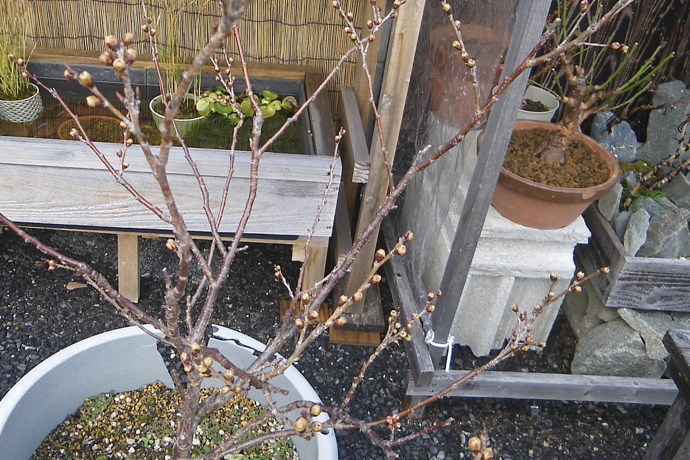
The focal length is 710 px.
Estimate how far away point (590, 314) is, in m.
2.260
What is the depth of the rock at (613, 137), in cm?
245.7
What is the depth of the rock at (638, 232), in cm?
205.1
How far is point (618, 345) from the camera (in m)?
2.107
